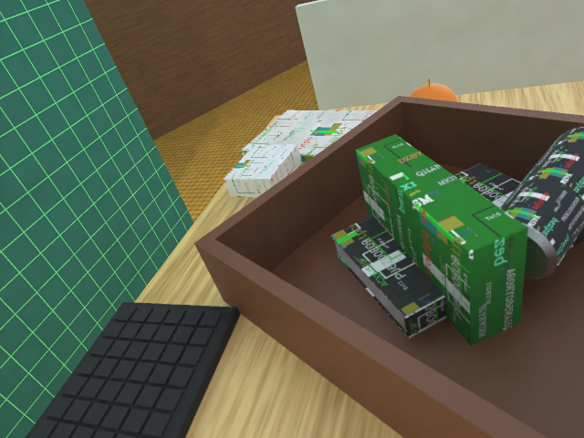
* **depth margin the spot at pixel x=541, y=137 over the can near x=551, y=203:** 10.2 cm
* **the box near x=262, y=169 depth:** 54.2 cm
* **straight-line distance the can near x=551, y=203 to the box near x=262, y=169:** 33.5 cm
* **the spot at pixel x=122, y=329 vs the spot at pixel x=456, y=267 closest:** the spot at pixel x=456, y=267
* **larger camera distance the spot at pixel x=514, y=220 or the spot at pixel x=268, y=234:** the spot at pixel x=268, y=234
